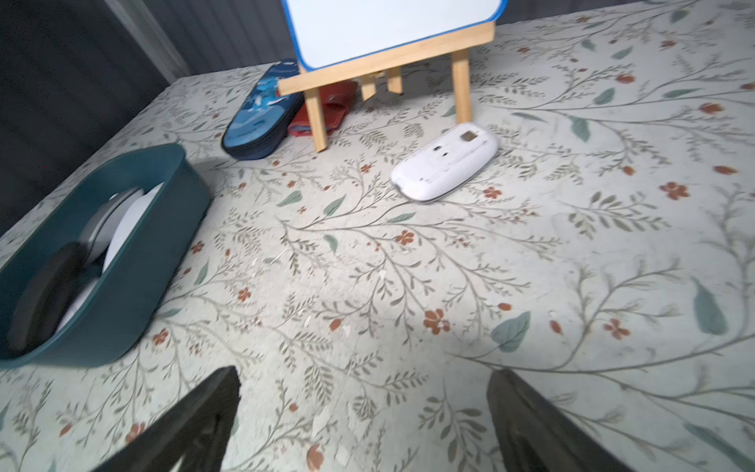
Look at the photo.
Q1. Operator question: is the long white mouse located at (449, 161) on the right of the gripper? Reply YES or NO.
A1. YES.

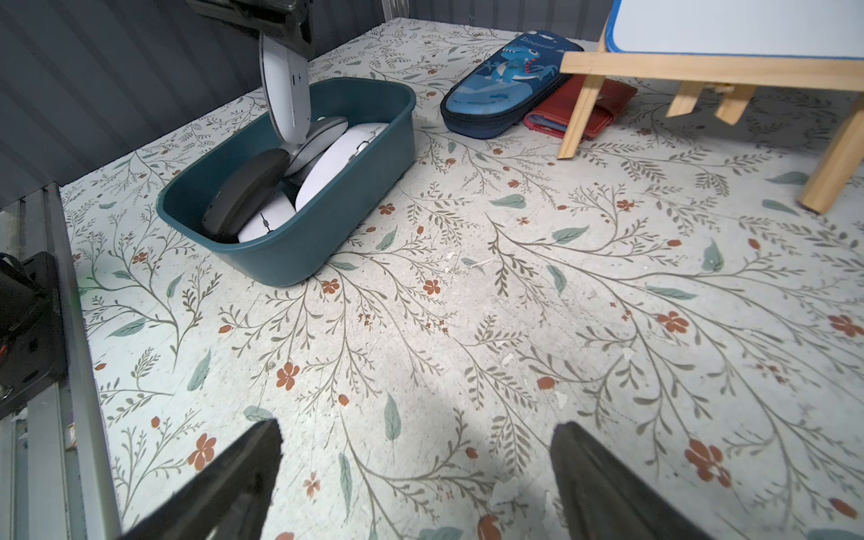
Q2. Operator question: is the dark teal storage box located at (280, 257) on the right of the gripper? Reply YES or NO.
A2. NO.

